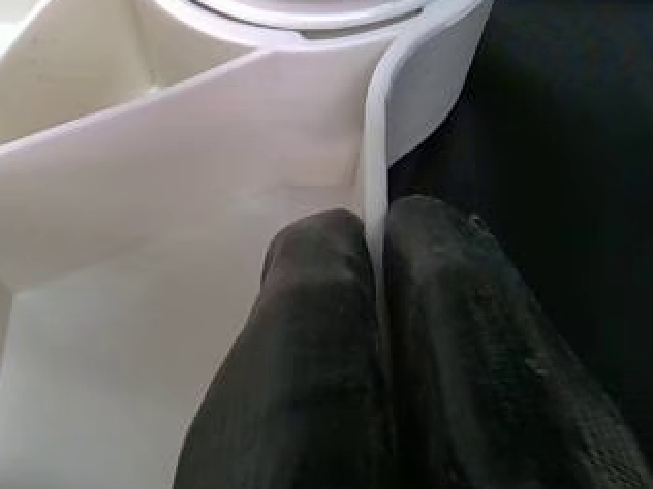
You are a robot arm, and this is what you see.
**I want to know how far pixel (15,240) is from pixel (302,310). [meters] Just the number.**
0.08

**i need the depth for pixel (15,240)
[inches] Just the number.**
5

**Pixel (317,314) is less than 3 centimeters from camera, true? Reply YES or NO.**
NO

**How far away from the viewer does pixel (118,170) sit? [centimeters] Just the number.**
13

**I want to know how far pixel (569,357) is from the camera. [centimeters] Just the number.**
7

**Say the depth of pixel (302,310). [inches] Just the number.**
3

